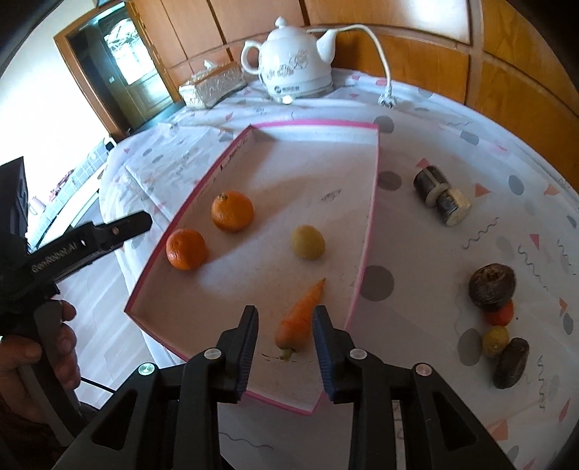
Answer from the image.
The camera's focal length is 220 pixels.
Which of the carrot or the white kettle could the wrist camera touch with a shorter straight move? the carrot
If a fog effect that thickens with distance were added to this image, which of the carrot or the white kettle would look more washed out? the white kettle
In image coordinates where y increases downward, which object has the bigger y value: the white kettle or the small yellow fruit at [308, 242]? the small yellow fruit
